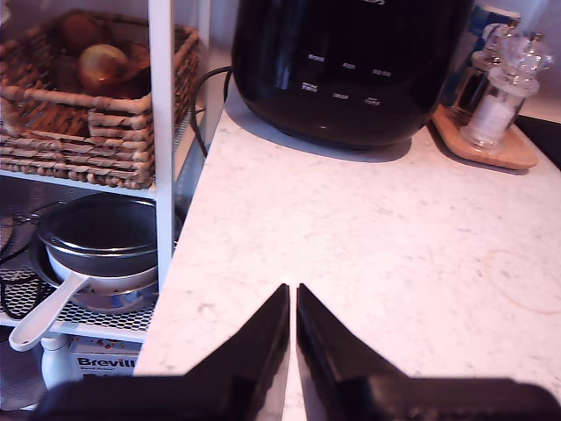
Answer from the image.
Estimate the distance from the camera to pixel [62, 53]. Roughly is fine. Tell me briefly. Close to 55 centimetres.
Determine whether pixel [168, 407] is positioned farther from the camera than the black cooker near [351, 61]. Nope.
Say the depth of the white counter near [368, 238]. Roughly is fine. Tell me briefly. Depth: 34 centimetres.
